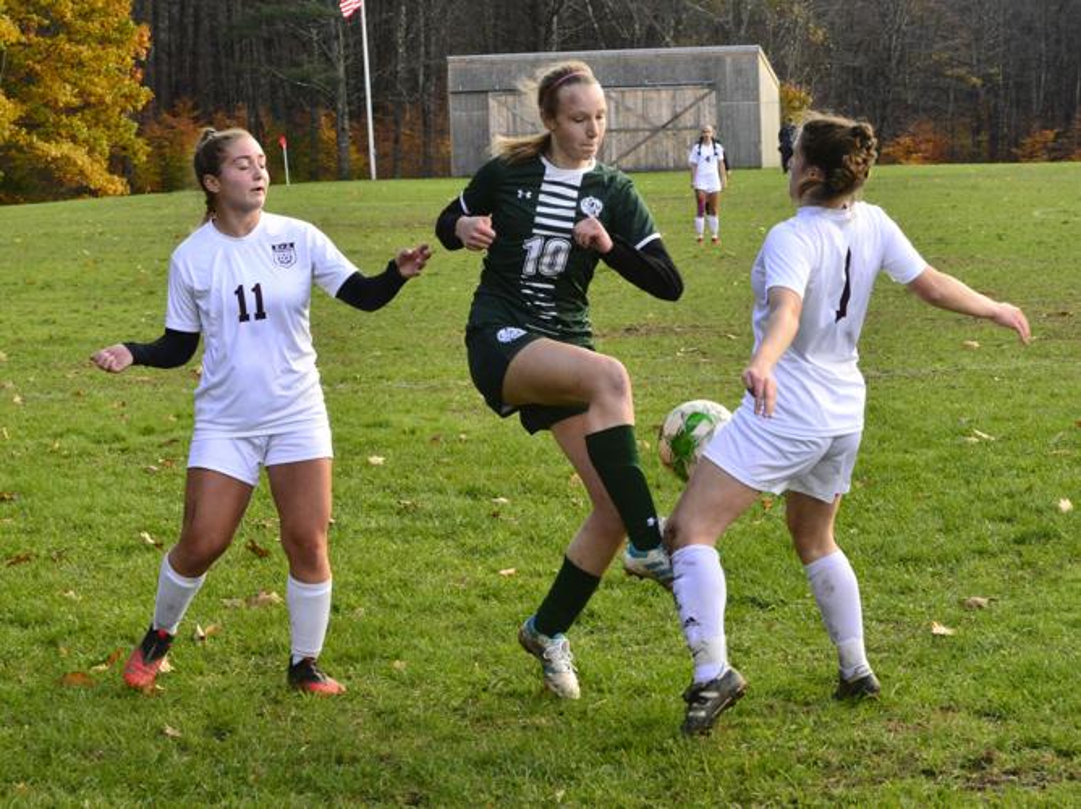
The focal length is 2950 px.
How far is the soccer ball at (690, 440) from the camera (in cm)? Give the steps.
Endpoints: (717, 402), (670, 470)
True span ~ 29.8 cm
Apparent span = sqrt((717 - 670)**2 + (470 - 402)**2) = 83 px
Depth = focal length * true span / apparent span = 2950 * 29.8 / 83 = 1059.2 cm
